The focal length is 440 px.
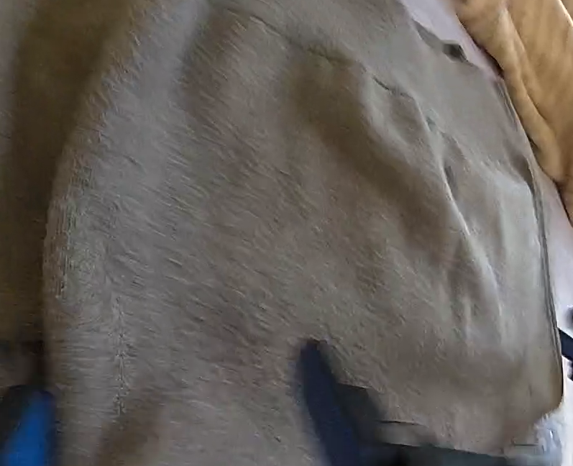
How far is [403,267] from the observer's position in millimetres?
212

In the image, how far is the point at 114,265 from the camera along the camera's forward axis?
4.92 inches

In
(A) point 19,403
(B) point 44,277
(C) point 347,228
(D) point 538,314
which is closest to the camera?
(A) point 19,403

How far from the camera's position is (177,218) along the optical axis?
0.14 meters

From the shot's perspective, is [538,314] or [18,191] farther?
[538,314]

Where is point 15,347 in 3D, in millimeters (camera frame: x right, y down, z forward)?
(-79, 35, 110)

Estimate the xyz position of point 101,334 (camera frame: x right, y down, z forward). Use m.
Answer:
(-0.053, 0.030, 0.118)

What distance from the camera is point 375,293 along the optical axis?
19.9 cm

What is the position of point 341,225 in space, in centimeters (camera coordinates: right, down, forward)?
(2.4, -0.3, 18.9)

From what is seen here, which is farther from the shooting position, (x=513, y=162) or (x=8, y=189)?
(x=513, y=162)

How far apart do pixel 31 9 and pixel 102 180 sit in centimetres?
6.9

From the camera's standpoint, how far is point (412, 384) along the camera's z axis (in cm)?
21.2

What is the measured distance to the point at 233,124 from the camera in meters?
0.16

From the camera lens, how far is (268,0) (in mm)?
183

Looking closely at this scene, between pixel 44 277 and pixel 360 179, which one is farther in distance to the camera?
pixel 360 179

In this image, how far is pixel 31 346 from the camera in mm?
114

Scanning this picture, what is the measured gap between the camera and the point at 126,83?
0.13m

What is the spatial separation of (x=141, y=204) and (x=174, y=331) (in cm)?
4.3

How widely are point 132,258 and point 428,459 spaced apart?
0.10 m

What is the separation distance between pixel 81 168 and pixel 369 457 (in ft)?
0.35

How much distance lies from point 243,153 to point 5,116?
0.281 feet

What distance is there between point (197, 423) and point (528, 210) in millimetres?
333

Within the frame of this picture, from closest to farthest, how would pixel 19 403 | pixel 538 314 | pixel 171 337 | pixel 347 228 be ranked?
1. pixel 19 403
2. pixel 171 337
3. pixel 347 228
4. pixel 538 314
